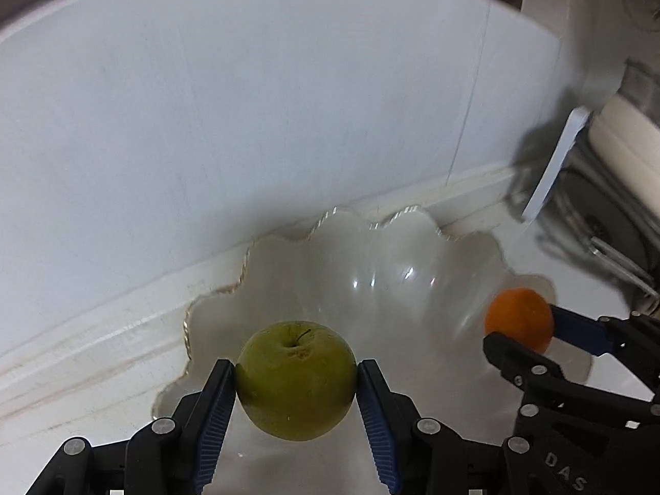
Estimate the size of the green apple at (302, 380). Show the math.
True size ≈ 4.3 cm
Edge pixels: (235, 380), (355, 380)
Size in the image = 355 − 235 = 120 px
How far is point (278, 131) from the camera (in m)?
0.167
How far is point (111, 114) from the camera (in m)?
0.112
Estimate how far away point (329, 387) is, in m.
0.101
